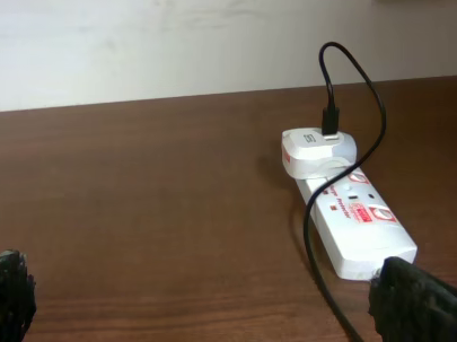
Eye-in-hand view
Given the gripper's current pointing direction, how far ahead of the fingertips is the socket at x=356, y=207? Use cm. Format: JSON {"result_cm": 19.8}
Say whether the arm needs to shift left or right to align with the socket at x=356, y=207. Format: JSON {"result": "right"}
